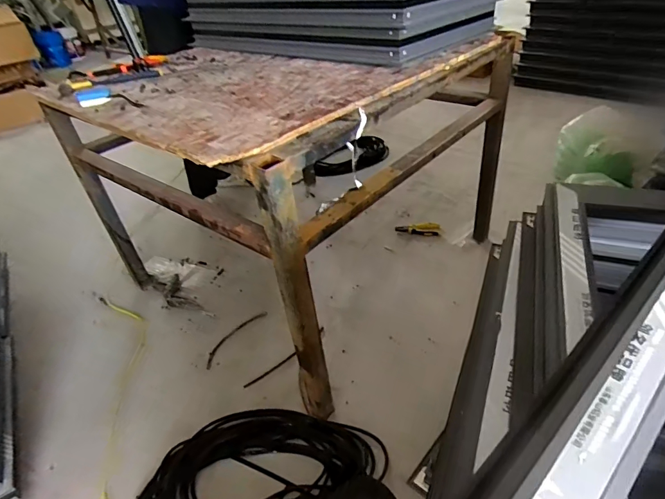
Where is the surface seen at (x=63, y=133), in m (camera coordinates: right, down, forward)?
(-0.770, -0.332, 1.247)

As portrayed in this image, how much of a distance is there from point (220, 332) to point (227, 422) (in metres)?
0.35

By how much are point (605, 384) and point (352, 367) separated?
3.357ft

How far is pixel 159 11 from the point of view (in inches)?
63.62

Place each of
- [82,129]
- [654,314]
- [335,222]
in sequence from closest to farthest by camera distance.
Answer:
[654,314] → [335,222] → [82,129]

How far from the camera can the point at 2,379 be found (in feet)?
3.52

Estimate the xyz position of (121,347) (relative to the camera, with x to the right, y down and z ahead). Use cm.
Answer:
(-67.5, 31.6, 137.2)

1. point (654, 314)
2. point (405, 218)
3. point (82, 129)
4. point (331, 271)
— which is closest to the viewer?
point (654, 314)

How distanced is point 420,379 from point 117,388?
2.894 ft

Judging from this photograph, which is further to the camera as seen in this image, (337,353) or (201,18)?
(201,18)

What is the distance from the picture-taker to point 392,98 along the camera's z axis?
0.88 m

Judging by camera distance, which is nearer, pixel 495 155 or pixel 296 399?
pixel 296 399

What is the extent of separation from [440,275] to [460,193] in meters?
0.65

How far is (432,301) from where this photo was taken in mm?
1370

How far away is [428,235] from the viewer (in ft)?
5.56

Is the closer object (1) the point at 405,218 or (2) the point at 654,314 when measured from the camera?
(2) the point at 654,314

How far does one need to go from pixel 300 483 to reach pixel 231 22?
134.6cm

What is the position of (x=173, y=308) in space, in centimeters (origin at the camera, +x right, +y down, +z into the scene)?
(-55.8, 20.8, 149.5)

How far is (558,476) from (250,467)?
96.3 centimetres

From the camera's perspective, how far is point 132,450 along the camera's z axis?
42.89 inches

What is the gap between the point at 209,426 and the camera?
1093mm

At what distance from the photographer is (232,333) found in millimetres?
1385

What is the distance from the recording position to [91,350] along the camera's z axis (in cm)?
137.6
